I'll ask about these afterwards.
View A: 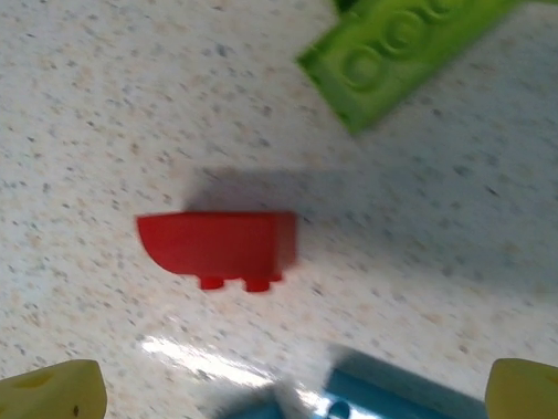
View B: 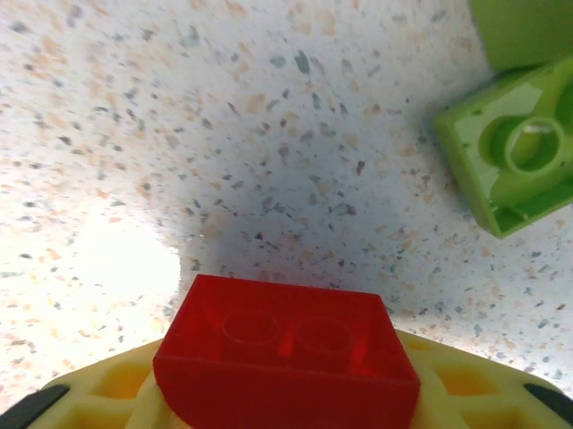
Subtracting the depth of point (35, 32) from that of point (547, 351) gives 0.026 m.
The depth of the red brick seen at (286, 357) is 0.076 m.
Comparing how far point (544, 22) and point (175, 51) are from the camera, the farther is point (175, 51).
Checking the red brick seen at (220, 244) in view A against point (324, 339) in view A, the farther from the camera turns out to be point (324, 339) in view A.
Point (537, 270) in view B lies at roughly 0.100 m from the camera.
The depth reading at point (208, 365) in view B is 0.065 m.
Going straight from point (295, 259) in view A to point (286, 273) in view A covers 0.007 m.
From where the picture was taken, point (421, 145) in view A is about 0.147 m away.
